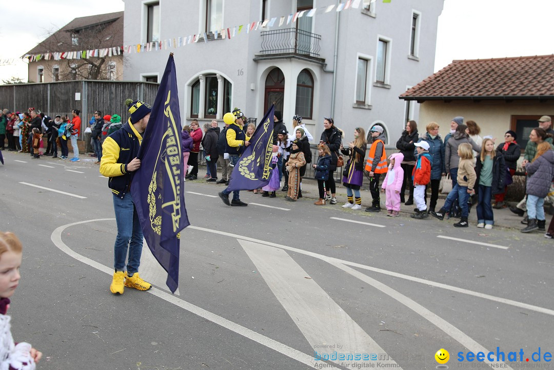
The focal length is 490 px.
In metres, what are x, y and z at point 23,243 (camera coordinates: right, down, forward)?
(-3.49, 0.81, 6.70)

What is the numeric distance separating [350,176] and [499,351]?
7418 mm

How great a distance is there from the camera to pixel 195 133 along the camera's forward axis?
15.9m

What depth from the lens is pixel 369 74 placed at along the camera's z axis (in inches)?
920

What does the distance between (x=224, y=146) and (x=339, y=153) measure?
154 inches

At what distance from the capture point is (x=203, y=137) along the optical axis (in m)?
15.9

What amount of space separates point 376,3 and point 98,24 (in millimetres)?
24024

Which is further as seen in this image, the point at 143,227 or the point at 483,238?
the point at 483,238

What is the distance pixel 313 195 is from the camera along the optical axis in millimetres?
13586

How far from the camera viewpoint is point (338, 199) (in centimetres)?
1287

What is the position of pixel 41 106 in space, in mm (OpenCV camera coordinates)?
(-13329, -4424, 27516)

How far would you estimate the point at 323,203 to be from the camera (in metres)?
11.7

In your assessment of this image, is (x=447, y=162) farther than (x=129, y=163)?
Yes

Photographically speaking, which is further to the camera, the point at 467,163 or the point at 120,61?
the point at 120,61

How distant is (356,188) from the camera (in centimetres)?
1118

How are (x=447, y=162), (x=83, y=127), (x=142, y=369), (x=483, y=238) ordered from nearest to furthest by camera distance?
(x=142, y=369)
(x=483, y=238)
(x=447, y=162)
(x=83, y=127)

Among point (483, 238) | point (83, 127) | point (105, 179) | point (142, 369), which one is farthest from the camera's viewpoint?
point (83, 127)

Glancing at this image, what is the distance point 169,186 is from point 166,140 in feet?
1.36

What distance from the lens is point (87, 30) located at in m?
35.8

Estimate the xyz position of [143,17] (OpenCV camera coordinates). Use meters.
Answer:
(-7.35, -9.22, 26.78)

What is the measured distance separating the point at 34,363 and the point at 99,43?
3289 cm

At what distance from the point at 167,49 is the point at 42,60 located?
20484 millimetres

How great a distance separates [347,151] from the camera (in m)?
11.6
